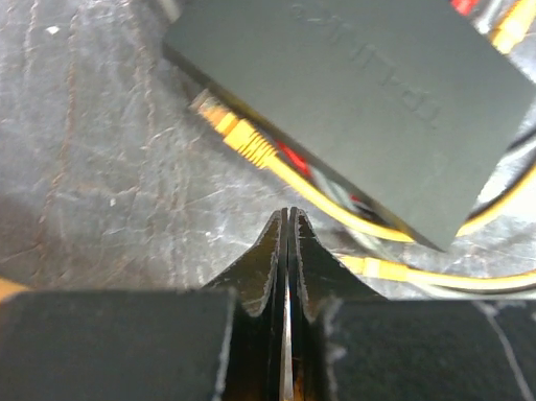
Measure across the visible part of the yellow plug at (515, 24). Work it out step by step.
Physical size ~ 1.4 cm
Edges: (505, 16), (526, 32)
Size in the image = sqrt((526 - 505)**2 + (32 - 16)**2) = 26 px
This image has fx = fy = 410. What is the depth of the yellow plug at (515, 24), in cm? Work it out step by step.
Depth = focal length * physical size / size in the image = 410 * 1.4 / 26 = 22.1 cm
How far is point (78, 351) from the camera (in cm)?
3.0
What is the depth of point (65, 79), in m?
0.19
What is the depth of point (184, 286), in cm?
20.5
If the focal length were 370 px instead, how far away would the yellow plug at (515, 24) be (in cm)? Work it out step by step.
Depth = focal length * physical size / size in the image = 370 * 1.4 / 26 = 19.9 cm
